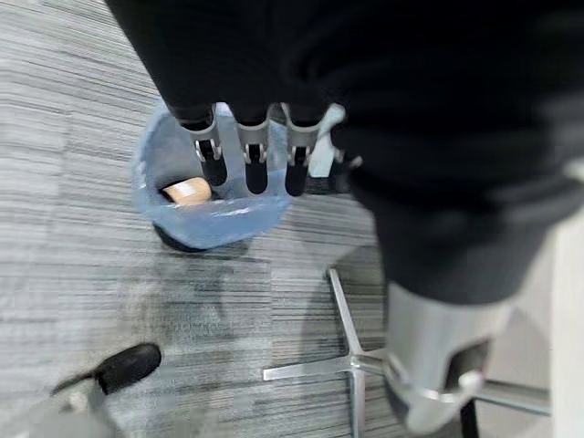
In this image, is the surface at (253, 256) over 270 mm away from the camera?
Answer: yes
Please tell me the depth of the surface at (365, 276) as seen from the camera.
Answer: It's about 80.2 cm away.
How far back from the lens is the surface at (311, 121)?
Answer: It's 13.2 cm away.
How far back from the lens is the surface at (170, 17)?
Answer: About 6.7 cm.
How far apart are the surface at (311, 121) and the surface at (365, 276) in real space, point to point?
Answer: About 71.4 cm, straight-line.
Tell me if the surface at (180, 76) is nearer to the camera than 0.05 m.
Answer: no
